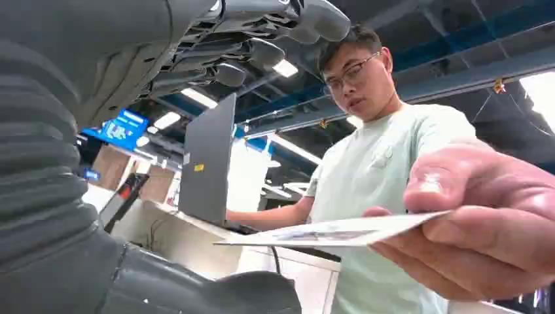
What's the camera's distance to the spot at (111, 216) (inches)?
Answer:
~34.3 in.
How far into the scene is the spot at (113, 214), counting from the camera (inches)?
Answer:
~34.3 in.
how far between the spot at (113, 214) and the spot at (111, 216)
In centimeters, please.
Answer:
~0.9 cm.
